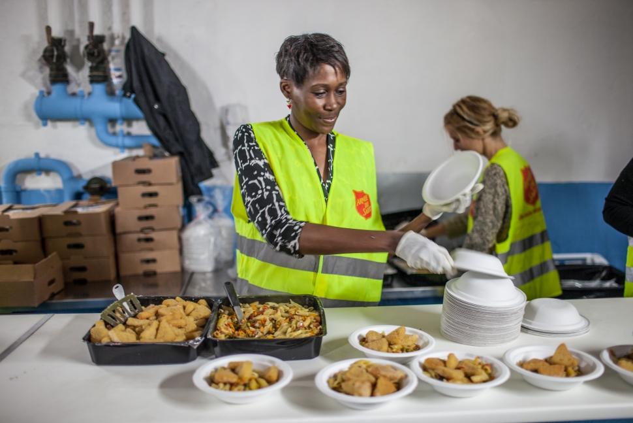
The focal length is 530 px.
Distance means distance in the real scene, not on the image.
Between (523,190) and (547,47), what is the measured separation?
161 centimetres

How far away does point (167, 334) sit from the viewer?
1.54 meters

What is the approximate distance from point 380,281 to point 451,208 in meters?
0.46

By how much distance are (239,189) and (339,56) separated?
2.10 ft

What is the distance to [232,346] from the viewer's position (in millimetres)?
1501

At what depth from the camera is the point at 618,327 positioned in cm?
186

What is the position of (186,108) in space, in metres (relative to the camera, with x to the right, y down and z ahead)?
(-0.88, -0.70, 3.58)

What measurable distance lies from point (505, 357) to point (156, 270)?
8.48 ft

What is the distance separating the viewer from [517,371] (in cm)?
143

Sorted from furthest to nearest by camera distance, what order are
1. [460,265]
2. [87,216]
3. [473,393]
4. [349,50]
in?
[349,50] > [87,216] > [460,265] > [473,393]

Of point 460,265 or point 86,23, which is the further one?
point 86,23

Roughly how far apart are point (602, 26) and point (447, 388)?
148 inches

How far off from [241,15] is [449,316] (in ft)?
9.20

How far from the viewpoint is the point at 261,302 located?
183 centimetres

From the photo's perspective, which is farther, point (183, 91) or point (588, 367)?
point (183, 91)

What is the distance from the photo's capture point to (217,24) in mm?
3697

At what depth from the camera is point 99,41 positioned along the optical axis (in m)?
3.54

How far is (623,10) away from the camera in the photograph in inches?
159

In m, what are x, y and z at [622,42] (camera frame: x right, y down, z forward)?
(2.37, -1.30, 4.08)

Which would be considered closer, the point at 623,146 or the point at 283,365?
the point at 283,365

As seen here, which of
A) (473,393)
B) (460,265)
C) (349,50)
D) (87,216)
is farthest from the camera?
(349,50)

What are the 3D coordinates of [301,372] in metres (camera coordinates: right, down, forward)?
(-0.04, 0.46, 1.51)

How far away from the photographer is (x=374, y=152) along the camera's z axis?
3982 millimetres
